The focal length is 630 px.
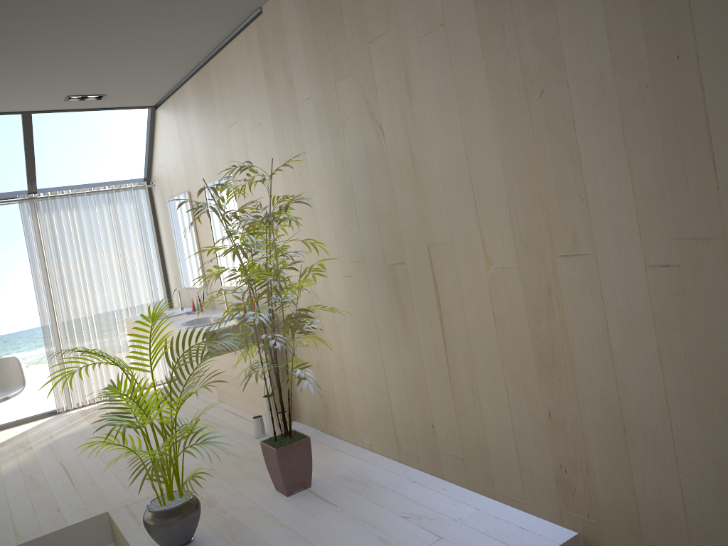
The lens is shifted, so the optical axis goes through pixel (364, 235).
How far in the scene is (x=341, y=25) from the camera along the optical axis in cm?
324

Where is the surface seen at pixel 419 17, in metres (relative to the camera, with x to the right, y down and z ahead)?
(0.24, -0.95, 2.74)

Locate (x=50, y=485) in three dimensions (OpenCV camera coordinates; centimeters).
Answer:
(-200, 160, 402)

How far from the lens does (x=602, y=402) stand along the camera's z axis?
225cm

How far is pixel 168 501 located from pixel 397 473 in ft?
3.74

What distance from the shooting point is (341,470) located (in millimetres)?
3456

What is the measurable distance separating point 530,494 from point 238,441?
227 cm

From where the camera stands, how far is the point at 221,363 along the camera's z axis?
523 cm

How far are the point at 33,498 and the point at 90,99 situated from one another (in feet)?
10.5

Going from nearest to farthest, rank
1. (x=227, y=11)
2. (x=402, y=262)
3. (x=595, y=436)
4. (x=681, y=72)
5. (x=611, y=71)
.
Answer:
(x=681, y=72) < (x=611, y=71) < (x=595, y=436) < (x=402, y=262) < (x=227, y=11)

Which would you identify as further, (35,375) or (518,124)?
(35,375)

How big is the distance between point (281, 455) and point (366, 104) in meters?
1.83

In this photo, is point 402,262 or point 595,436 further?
point 402,262

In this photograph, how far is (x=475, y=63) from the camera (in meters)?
2.51

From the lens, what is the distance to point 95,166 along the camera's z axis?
616 inches

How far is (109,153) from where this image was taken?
51.7 feet

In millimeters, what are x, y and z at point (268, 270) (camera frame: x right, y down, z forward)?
(-503, 185, 3309)

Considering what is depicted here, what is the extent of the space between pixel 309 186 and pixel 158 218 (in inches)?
132

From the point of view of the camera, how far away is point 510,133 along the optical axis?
2411 millimetres

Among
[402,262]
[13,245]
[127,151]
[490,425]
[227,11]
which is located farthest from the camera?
[127,151]

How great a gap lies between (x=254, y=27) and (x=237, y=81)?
48 cm

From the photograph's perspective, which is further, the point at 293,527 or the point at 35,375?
the point at 35,375

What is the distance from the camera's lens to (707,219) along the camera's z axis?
184 cm
